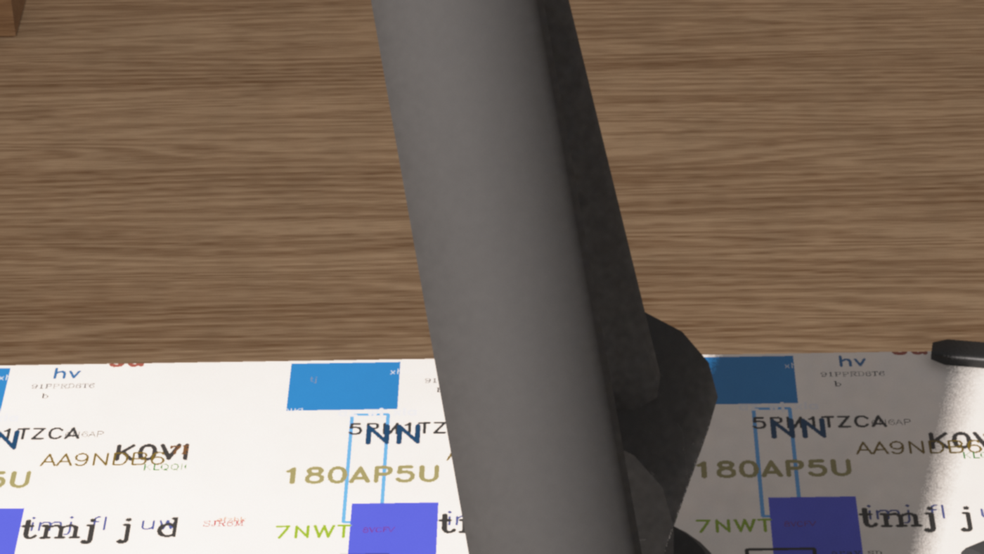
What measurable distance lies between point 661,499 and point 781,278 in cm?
191.8

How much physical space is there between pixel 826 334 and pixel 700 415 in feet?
5.911

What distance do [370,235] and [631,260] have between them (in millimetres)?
1990

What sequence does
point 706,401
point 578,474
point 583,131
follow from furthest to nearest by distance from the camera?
point 706,401, point 583,131, point 578,474

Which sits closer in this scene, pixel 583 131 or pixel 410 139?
pixel 410 139

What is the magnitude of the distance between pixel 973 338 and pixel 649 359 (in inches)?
72.62

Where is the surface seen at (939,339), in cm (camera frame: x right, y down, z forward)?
(40.8, 5.7, 291.3)

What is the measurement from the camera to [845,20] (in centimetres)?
339.4

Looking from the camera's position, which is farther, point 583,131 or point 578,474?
point 583,131

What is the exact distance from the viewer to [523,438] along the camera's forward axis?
0.955 m

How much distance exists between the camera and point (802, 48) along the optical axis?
131.79 inches

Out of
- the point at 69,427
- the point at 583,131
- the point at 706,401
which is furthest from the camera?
the point at 69,427

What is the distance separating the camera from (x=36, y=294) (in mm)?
3014

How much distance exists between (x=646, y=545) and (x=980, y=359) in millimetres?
273

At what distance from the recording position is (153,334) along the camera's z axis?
295.6cm

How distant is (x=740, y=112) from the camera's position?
3.247 meters

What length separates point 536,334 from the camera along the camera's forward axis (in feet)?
3.138

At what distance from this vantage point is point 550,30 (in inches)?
40.68

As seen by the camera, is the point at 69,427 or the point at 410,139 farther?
the point at 69,427

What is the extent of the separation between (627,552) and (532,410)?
53 millimetres

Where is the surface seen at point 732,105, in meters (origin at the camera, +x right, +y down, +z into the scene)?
(0.245, -0.175, 3.259)

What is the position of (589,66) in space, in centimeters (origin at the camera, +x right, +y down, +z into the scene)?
(10.1, -21.9, 333.1)

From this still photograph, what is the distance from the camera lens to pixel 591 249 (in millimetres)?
1071
